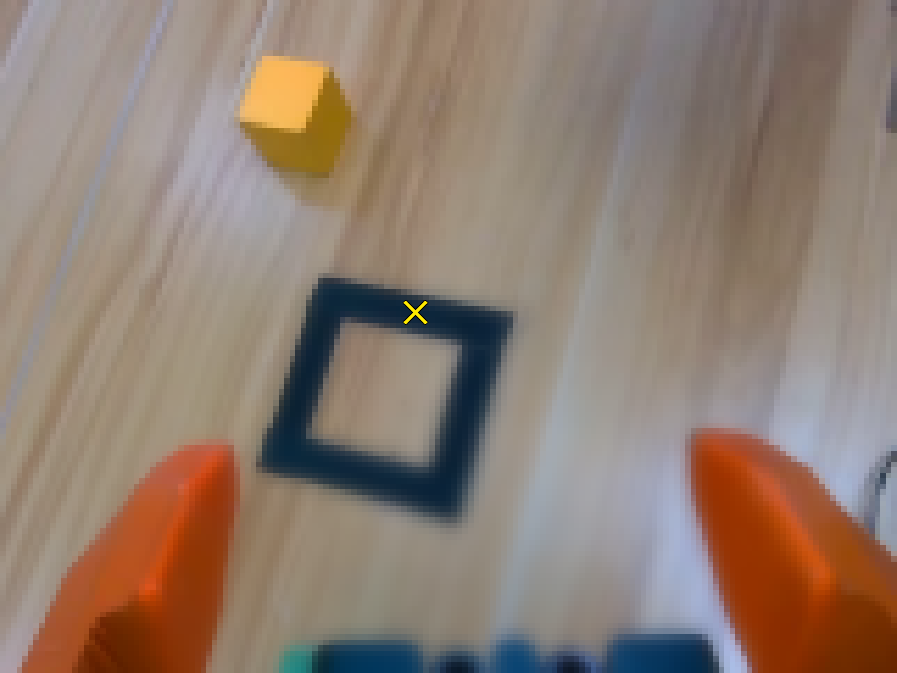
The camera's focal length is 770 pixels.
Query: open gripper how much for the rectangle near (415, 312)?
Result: About 101 mm
